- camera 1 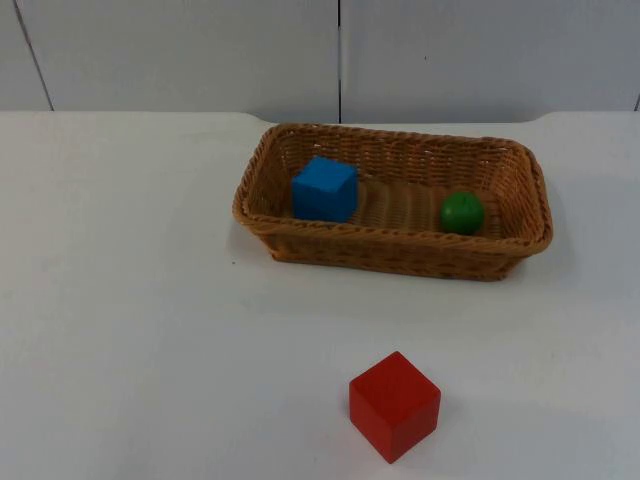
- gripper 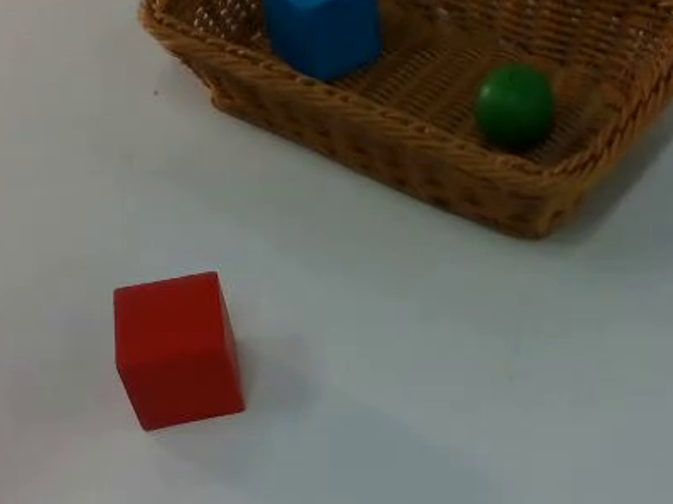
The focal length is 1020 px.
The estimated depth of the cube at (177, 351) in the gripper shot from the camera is 434 millimeters.
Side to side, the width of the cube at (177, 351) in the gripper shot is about 51 millimeters.
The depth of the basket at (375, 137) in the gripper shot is 526 millimeters.
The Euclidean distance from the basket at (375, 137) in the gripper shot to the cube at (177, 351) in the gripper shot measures 164 millimeters.
